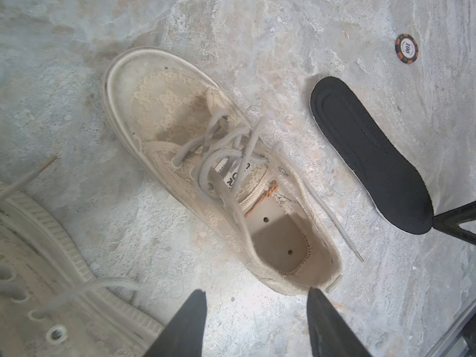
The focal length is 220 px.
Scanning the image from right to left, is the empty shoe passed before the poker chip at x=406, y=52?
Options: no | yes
no
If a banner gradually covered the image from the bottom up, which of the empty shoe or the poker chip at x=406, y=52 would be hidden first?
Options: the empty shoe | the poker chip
the empty shoe
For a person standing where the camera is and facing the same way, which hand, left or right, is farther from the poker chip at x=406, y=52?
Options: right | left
left
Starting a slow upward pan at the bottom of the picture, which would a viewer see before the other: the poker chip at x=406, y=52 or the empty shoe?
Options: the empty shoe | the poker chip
the empty shoe
